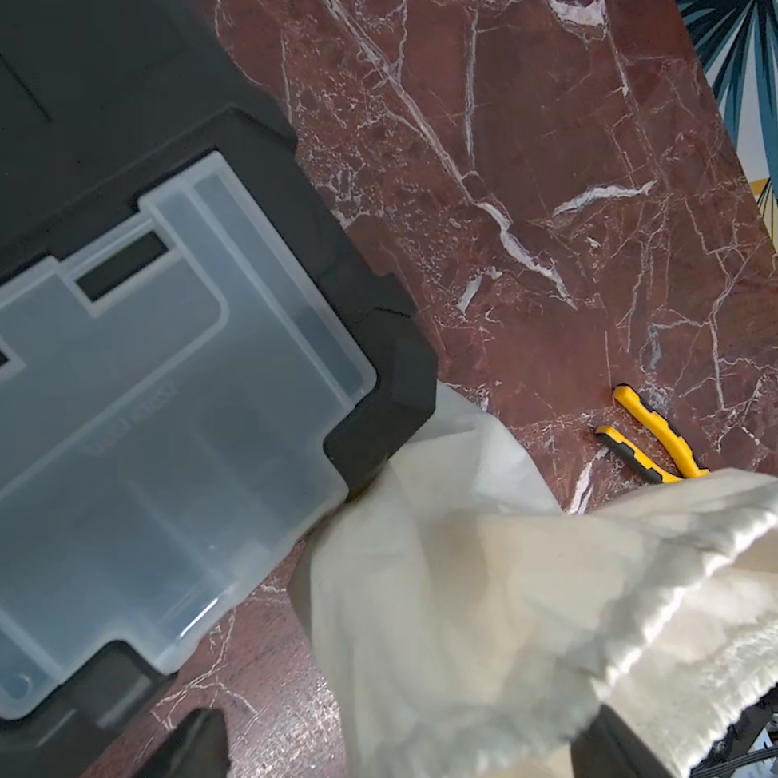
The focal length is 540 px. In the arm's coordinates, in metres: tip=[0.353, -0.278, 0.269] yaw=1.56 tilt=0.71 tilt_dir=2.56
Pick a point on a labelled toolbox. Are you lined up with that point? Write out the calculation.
Labelled toolbox: pixel (22, 371)
Where the gripper would land, going straight down: (357, 687)
Gap right in the image ≈ -0.072 m
Gap up in the image ≈ 0.068 m
Image right, in the arm's axes = (cos(yaw), sin(yaw)) = (cos(1.56), sin(1.56)) = (0.011, 1.000)
Image up, in the arm's axes = (-sin(yaw), cos(yaw)) = (-1.000, 0.011)
Move = gap right · image right + gap up · image up = -0.072 · (0.011, 1.000) + 0.068 · (-1.000, 0.011) = (-0.069, -0.071) m
Goal = tip + move = (0.353, -0.278) + (-0.069, -0.071) = (0.284, -0.349) m
Distance to move = √((-0.069)² + (-0.071)²) = 0.099 m
Lined up (within 0.02 m)? 0.099 ≥ 0.02, so no
